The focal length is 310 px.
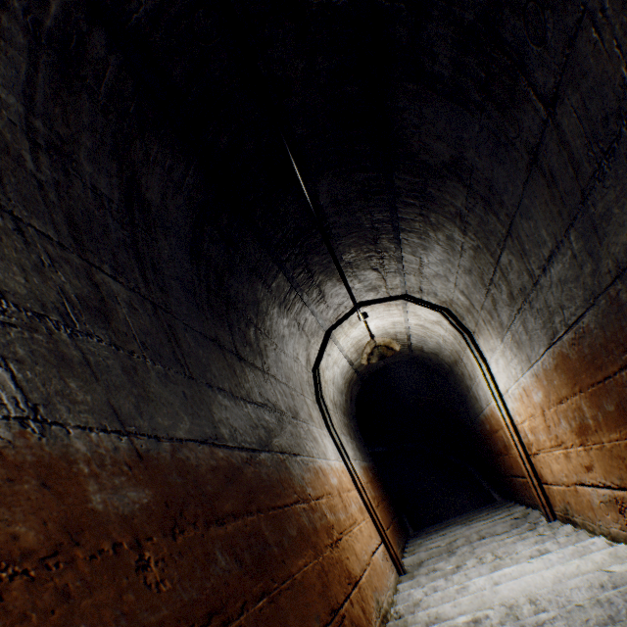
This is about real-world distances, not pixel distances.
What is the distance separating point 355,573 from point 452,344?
2.52 meters

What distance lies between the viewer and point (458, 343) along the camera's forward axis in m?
3.50

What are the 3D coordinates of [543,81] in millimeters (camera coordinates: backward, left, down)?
(-1091, -799, -806)

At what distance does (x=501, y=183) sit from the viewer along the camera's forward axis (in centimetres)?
154

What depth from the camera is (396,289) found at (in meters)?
3.02

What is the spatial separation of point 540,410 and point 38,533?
288cm

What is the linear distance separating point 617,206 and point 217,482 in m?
1.73

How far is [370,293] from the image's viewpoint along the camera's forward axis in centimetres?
304

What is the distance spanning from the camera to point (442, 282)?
2.69 metres

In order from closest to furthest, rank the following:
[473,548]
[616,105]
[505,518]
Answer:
[616,105] < [473,548] < [505,518]

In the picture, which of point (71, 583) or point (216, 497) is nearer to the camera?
point (71, 583)

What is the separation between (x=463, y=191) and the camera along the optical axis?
69.2 inches

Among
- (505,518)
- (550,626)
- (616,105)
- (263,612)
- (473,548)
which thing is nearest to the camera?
(616,105)

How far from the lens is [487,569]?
104 inches

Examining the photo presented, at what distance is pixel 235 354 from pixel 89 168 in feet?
3.62

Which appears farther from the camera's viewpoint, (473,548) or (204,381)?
(473,548)

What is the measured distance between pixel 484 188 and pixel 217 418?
1752 millimetres

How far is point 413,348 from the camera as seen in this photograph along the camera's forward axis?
451 centimetres

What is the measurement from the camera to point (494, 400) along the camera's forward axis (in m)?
3.13

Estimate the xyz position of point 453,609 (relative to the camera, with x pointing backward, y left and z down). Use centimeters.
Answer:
(-215, -96, 204)

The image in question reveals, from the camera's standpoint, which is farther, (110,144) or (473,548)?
(473,548)

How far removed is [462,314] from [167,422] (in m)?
2.65

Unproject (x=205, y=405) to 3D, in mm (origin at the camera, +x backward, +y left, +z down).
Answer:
(-1344, 464, 393)
